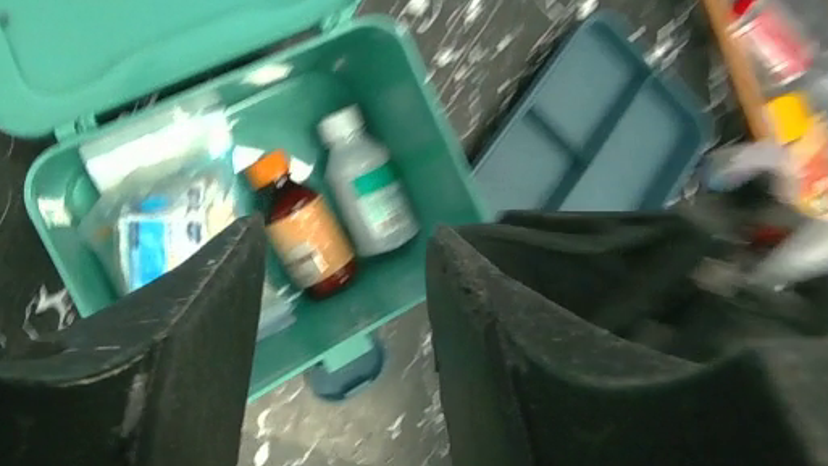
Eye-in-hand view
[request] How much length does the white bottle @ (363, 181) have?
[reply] My estimate is 10.1 cm.
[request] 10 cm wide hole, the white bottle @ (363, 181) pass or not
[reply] yes
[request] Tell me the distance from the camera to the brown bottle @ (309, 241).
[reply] It's roughly 41.2 cm from the lens.
